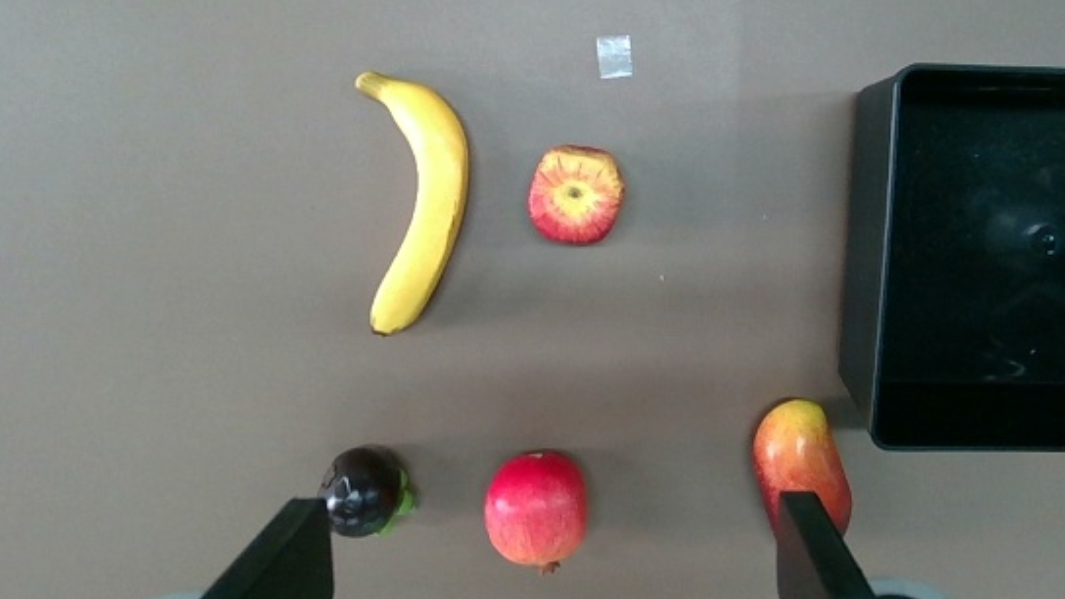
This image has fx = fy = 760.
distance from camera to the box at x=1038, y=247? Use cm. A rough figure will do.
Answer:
58 centimeters
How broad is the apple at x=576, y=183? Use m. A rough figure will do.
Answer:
0.06 meters
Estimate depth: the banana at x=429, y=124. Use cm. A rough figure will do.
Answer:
53 centimeters
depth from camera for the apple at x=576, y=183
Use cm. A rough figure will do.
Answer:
51 centimeters
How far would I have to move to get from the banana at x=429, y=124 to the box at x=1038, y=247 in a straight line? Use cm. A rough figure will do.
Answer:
46 centimeters
